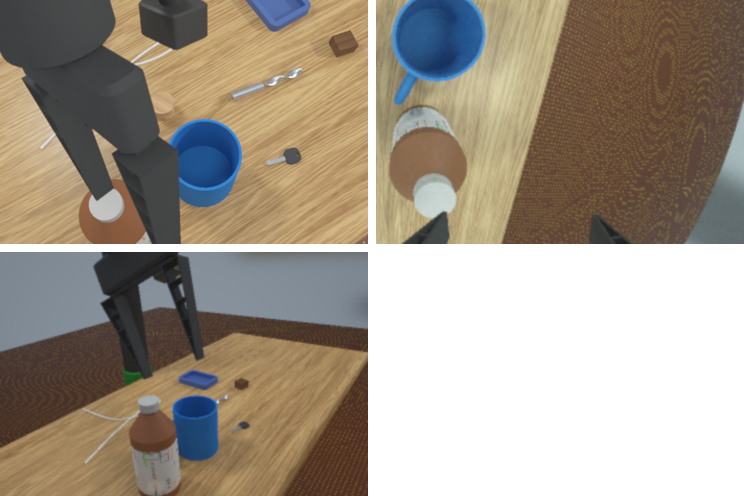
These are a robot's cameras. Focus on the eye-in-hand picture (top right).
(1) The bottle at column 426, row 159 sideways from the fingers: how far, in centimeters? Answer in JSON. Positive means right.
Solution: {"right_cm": -7.1}
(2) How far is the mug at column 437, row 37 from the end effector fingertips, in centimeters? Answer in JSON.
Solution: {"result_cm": 23.6}
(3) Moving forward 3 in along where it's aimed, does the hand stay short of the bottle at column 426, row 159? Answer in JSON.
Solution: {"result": false}
